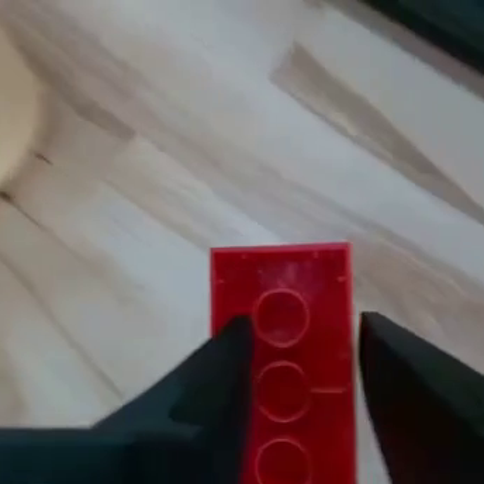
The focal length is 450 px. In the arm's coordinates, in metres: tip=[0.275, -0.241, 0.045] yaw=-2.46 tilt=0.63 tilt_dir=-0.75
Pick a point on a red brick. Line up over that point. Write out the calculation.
Red brick: at (284, 353)
Where the gripper would land: (308, 335)
Error right in the image ≈ -0.005 m
Error up in the image ≈ -0.005 m
Image right, in the arm's axes = (cos(yaw), sin(yaw)) = (cos(-2.46), sin(-2.46)) = (-0.777, -0.630)
Image up, in the arm's axes = (-sin(yaw), cos(yaw)) = (0.630, -0.777)
Move = error right × image right + error up × image up = -0.005 × (-0.777, -0.630) + (-0.005) × (0.630, -0.777) = (0.001, 0.007) m
Target = tip + move = (0.275, -0.241) + (0.001, 0.007) = (0.276, -0.234) m
Length of the move = √(0.001² + 0.007²) = 0.007 m
Lined up before moving (within 0.02 m)? 0.007 < 0.02, so yes
